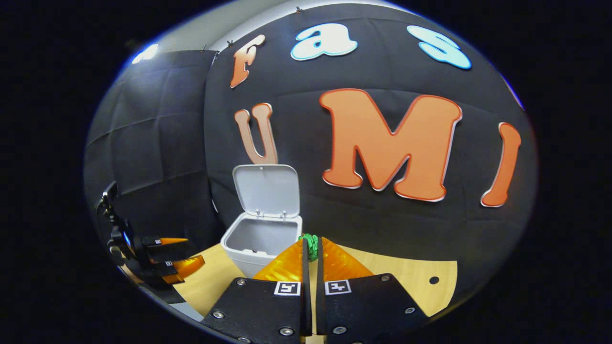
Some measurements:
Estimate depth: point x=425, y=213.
Roughly 32.7 centimetres.
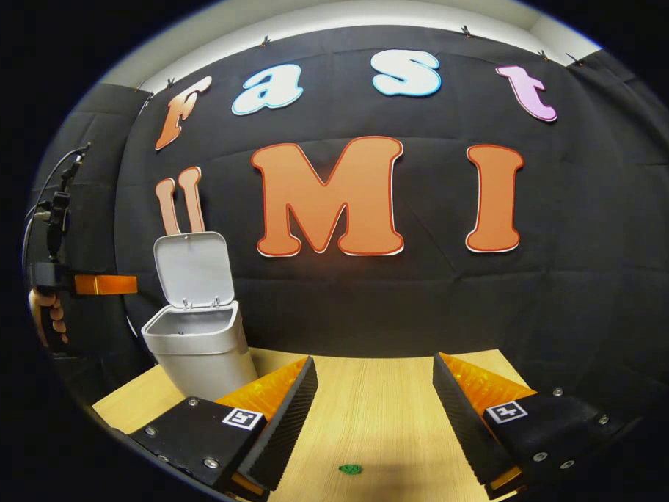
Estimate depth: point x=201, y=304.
Roughly 51.5 centimetres.
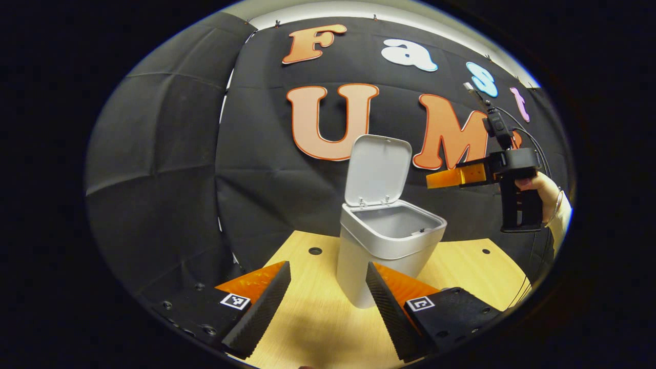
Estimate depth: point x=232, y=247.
Roughly 80.7 centimetres.
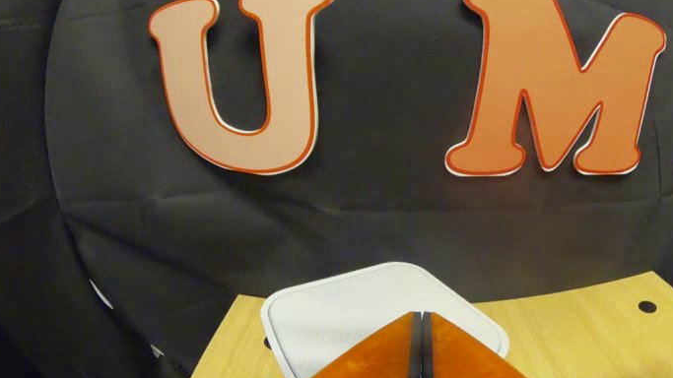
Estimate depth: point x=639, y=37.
Roughly 27.4 centimetres.
